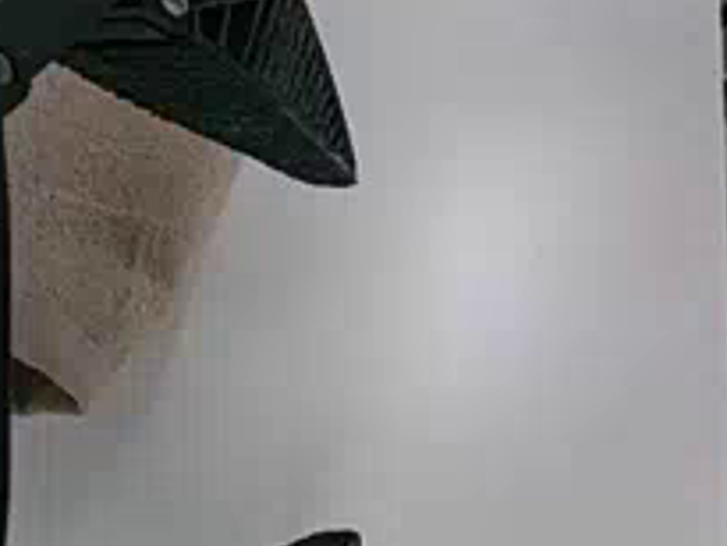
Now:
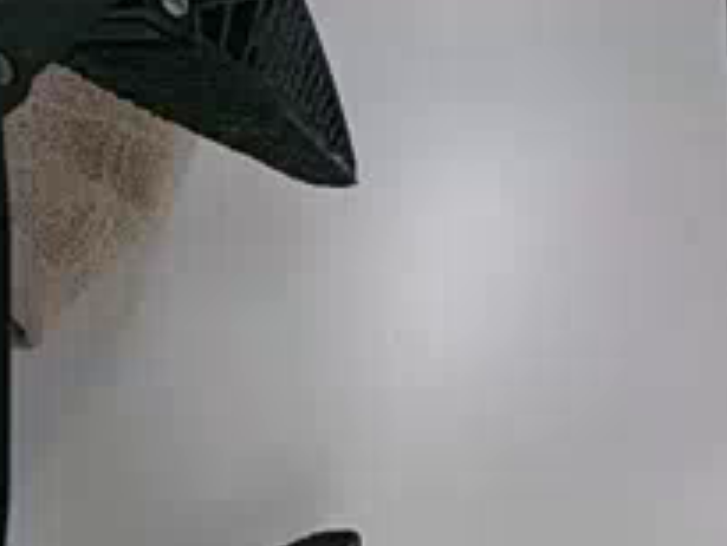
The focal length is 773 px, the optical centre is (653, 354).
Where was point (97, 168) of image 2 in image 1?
[130, 258]
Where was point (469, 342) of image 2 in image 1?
[463, 379]
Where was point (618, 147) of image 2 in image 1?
[608, 185]
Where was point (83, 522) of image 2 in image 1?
out of view
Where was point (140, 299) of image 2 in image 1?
[170, 361]
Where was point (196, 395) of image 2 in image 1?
[219, 441]
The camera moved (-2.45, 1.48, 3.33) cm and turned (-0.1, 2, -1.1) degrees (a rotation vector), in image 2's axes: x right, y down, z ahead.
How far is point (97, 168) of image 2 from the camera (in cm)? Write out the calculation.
Same point in image 1: (130, 258)
Lens distortion: too large to triangulate
Estimated depth ≈ 20.3 cm
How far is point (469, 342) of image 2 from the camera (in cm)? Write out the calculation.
Same point in image 1: (463, 379)
Lens distortion: small
Without the rotation = (463, 379) rotated by (0.1, -2, 1.1) degrees = (434, 374)
Shift in x = 434 − 469 = -35 px
Pixels from centre = 434 − 653 = -219 px
Depth = (focal length × move right − pixels from centre × move ahead) ÷ shift = (773 × (-2.45) − (-219) × 3.33) ÷ (-35) = (-1893.85 − (-729.27)) ÷ (-35) = -1164.58 ÷ (-35) = 33.3 cm
